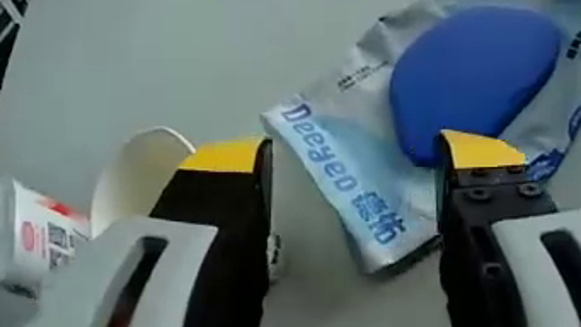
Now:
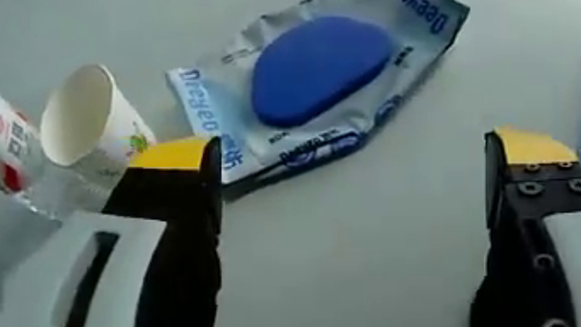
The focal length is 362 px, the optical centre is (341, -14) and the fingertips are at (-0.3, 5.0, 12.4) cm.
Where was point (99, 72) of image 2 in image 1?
[166, 137]
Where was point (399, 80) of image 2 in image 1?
out of view
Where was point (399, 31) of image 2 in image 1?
[560, 15]
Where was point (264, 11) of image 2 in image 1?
[379, 12]
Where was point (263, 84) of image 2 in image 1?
[407, 111]
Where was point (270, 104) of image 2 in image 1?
[424, 138]
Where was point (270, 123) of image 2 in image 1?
[431, 165]
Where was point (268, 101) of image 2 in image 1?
[421, 134]
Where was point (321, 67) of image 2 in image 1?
[479, 75]
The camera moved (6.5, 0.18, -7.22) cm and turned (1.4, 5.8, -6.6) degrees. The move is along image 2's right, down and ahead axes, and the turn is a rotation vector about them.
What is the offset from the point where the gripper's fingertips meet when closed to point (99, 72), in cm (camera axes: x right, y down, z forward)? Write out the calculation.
Same point in image 1: (166, 137)
Lens distortion: large, but it has little effect on this depth
Without the rotation = (166, 137) rotated by (-1.4, -5.8, 6.6) degrees = (98, 132)
Disparity in y = 132 − 72 = 60 px
Pixels from centre = 132 − (-14) = 146 px
Depth = (focal length × move down − pixels from centre × move ahead) ÷ disparity = (362 × 0.18 − 146 × (-7.22)) ÷ 60 = (65.16 − (-1054.12)) ÷ 60 = 1119.28 ÷ 60 = 18.7 cm
Right of the camera ≈ -15.4 cm
Down from the camera ≈ 5.4 cm
From the fingertips = (right, down, depth) − fingertips = (-15.4, 5.4, 18.7) − (-0.3, 5.0, 12.4) = (-15.1, 0.4, 6.3) cm
Between the fingers? no
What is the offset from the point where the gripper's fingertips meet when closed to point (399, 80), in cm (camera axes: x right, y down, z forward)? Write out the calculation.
Same point in image 1: out of view, so can't triangulate
Estimated depth ≈ 23.9 cm
Right of the camera ≈ 3.9 cm
Down from the camera ≈ 6.4 cm
From the fingertips = (right, down, depth) − fingertips = (3.9, 6.4, 23.9) − (-0.3, 5.0, 12.4) = (4.2, 1.4, 11.5) cm
Between the fingers? no
